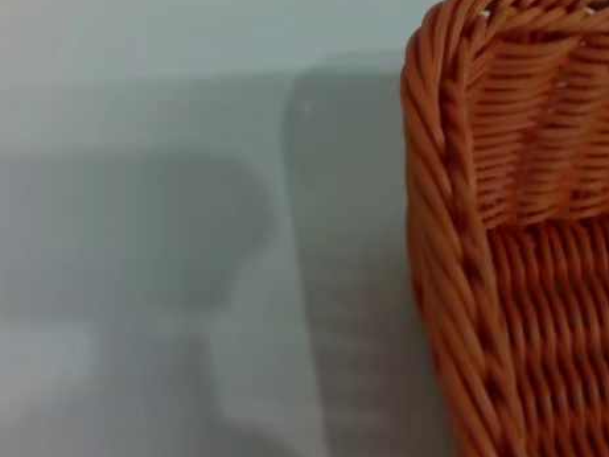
<question>Please tell me the depth of point 332,332 as seen from the camera. Answer in m. Format: JSON</question>
<answer>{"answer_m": 0.296}</answer>
<question>Please tell me the depth of point 348,145 as seen from the camera. Answer in m. Format: JSON</question>
<answer>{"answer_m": 0.331}</answer>
<question>Please tell me the depth of point 275,15 as seen from the camera. Answer in m. Format: JSON</question>
<answer>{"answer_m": 0.350}</answer>
<question>Please tell me the depth of point 127,45 as seen from the camera. Answer in m. Format: JSON</question>
<answer>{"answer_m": 0.325}</answer>
<question>Please tell me the depth of point 123,78 as seen from the camera. Answer in m. Format: JSON</question>
<answer>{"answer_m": 0.318}</answer>
<question>Please tell me the depth of point 262,120 as seen from the camera. Answer in m. Format: JSON</question>
<answer>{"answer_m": 0.328}</answer>
<question>how far apart point 127,45 and point 123,78
Answer in m. Format: JSON</question>
<answer>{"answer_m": 0.016}</answer>
<question>What's the range from the camera to point 110,86 in m? Format: JSON</question>
<answer>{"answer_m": 0.315}</answer>
